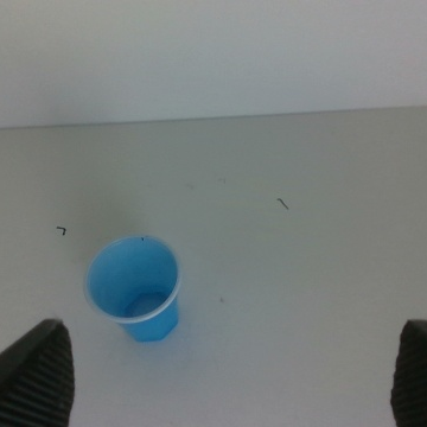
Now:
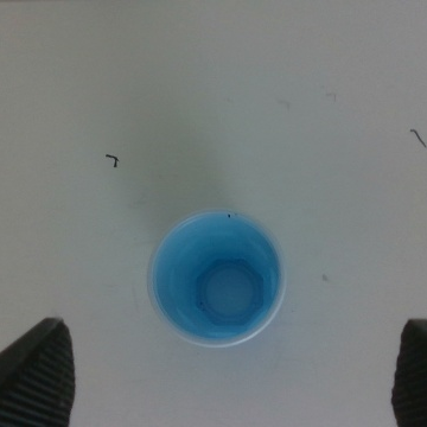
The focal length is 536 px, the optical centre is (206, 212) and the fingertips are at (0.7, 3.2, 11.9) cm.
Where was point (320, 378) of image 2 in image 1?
[225, 374]
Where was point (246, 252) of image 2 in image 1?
[160, 281]
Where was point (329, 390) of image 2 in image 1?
[232, 382]
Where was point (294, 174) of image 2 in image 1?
[197, 232]
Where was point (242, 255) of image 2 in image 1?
[158, 287]
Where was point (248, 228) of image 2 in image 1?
[158, 249]
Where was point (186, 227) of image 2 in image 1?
[113, 248]
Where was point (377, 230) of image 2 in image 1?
[260, 266]
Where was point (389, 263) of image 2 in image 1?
[272, 288]
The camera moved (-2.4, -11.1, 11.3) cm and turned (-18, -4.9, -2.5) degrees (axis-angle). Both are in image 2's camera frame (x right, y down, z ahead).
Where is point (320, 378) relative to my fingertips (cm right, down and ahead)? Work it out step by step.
In image 1: (225, 374)
Lens distortion: small
Without the rotation = (225, 374) rotated by (18, 4.9, 2.5) degrees = (266, 203)
Disparity in y = 203 - 378 = -175 px
Pixels from centre = 203 - 212 = -9 px
Depth = (focal length · move down - pixels from centre · move ahead) / disparity = (536 · (-11.1) - (-9) · 11.3) / (-175) = (-5949.6 - (-101.7)) / (-175) = -5847.9 / (-175) = 33.4 cm
Right of the camera = (x - centre x) · depth / focal length = (320 - 206) · 33.4 / 536 = 7.1 cm
Down from the camera = (y - centre y) · depth / focal length = (378 - 212) · 33.4 / 536 = 10.3 cm
Offset = (right, down, depth) - fingertips = (7.1, 10.3, 33.4) - (0.7, 3.2, 11.9) = (6.4, 7.1, 21.5) cm
If I closed now, would that point be between the fingertips? no
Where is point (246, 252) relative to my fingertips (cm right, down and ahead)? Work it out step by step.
In image 1: (160, 281)
Lens distortion: small
Without the rotation = (160, 281) rotated by (18, 4.9, 2.5) degrees = (207, 110)
Disparity in y = 110 - 252 = -142 px
Pixels from centre = 110 - 212 = -102 px
Depth = (focal length · move down - pixels from centre · move ahead) / disparity = (536 · (-11.1) - (-102) · 11.3) / (-142) = (-5949.6 - (-1152.6)) / (-142) = -4797 / (-142) = 33.8 cm
Right of the camera = (x - centre x) · depth / focal length = (246 - 206) · 33.8 / 536 = 2.5 cm
Down from the camera = (y - centre y) · depth / focal length = (252 - 212) · 33.8 / 536 = 2.5 cm
Offset = (right, down, depth) - fingertips = (2.5, 2.5, 33.8) - (0.7, 3.2, 11.9) = (1.8, -0.7, 21.9) cm
If I closed now, would that point be between the fingertips? no
